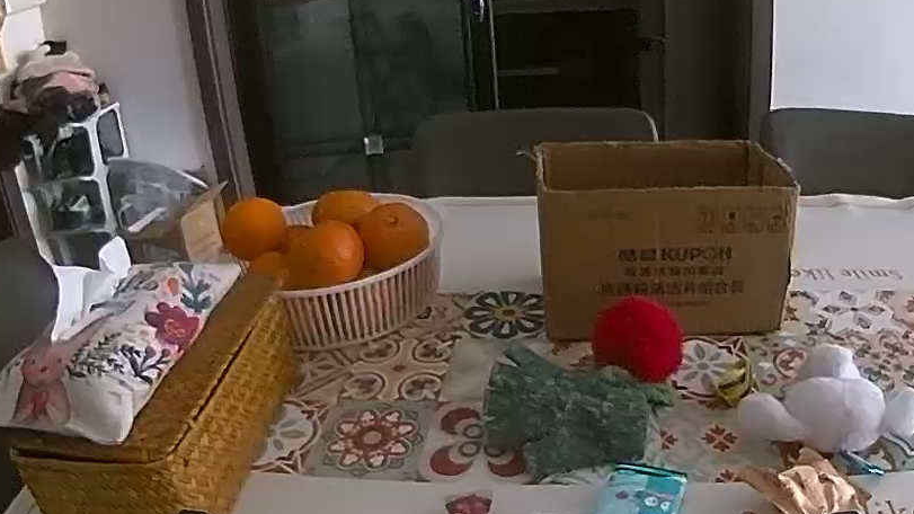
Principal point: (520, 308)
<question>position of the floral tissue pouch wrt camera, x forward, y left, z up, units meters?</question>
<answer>(0.409, 0.274, -0.028)</answer>
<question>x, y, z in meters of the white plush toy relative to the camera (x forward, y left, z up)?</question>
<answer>(0.470, -0.236, -0.070)</answer>
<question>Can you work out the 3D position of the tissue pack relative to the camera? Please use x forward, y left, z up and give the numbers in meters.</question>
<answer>(0.425, -0.076, -0.123)</answer>
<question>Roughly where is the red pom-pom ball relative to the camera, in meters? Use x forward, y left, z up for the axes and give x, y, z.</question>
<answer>(0.548, -0.098, -0.012)</answer>
